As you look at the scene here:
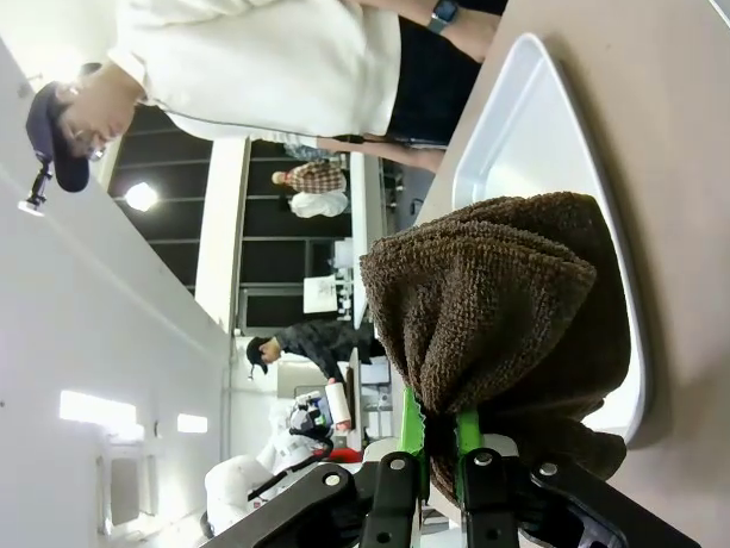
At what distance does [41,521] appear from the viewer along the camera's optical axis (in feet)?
4.808

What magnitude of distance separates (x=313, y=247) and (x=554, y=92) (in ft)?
20.335

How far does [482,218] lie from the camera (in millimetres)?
126

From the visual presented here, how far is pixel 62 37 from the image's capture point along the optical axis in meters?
2.523

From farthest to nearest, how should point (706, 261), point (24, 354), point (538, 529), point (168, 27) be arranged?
point (24, 354) → point (168, 27) → point (706, 261) → point (538, 529)

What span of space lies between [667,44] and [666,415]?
22.6 centimetres

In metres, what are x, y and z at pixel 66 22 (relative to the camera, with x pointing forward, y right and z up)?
(2.407, -2.319, 2.009)

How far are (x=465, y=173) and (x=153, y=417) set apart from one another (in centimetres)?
352.2

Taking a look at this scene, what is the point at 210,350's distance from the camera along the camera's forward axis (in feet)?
17.077

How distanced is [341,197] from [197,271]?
7.471 ft

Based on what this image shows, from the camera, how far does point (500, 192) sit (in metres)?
0.482

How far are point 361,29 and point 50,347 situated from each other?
87.94 inches

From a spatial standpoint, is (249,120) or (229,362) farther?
(229,362)

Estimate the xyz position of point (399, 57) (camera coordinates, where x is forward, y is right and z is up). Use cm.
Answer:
(71.3, 6.3, 38.7)

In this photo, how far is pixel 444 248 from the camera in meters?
0.113

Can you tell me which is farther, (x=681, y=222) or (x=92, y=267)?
(x=92, y=267)

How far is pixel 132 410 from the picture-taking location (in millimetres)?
2847

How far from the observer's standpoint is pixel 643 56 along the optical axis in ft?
0.713

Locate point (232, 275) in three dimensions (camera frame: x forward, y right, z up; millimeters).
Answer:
(5961, -1869, -19)

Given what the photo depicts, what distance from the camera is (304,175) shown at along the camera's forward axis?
546.1 cm

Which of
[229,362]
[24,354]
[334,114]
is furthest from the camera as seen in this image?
[229,362]

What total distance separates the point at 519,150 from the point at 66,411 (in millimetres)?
2547

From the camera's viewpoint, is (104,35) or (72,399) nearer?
(72,399)
